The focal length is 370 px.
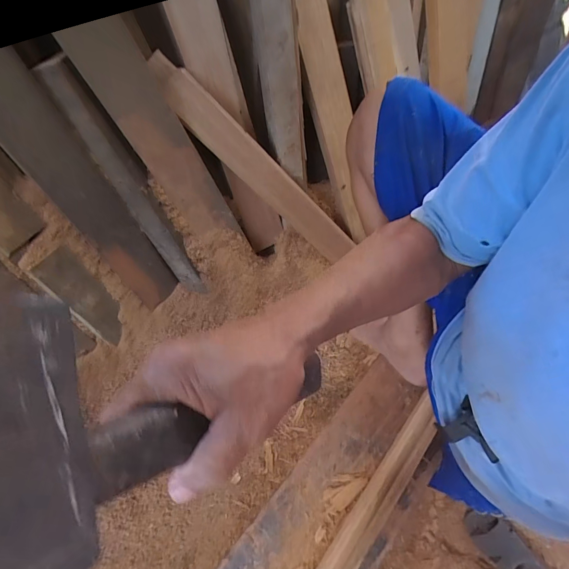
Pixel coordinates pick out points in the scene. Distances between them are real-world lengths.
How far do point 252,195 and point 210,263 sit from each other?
0.227 metres

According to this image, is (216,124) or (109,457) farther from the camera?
(216,124)

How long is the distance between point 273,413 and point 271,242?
977 millimetres

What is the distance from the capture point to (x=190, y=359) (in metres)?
0.209

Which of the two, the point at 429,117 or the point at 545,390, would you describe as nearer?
the point at 545,390

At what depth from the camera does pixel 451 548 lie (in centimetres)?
108.8

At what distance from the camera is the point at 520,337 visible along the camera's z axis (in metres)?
0.301

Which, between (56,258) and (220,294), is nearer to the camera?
(56,258)

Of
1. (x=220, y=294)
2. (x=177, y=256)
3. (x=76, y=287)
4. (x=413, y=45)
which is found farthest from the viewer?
(x=413, y=45)

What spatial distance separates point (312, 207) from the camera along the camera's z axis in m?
0.962

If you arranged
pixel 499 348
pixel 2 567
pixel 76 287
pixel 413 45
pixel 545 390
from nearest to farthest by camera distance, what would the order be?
pixel 2 567, pixel 545 390, pixel 499 348, pixel 76 287, pixel 413 45

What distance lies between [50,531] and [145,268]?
86.5cm

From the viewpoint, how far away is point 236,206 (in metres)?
0.991

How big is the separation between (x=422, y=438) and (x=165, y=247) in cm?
72.2

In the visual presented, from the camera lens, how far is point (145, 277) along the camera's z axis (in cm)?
96.1

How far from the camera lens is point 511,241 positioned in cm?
28.3

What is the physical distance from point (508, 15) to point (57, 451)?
214.7 cm

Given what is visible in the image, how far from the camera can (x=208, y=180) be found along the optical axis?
878mm

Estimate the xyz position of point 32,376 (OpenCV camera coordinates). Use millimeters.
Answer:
(-101, 37, 148)

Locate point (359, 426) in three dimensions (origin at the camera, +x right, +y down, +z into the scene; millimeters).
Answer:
(130, 246, 634)

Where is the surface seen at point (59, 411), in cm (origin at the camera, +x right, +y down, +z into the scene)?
(-9.3, 5.2, 15.1)

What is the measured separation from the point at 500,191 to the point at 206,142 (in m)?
0.669

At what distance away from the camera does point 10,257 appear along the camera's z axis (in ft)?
2.408
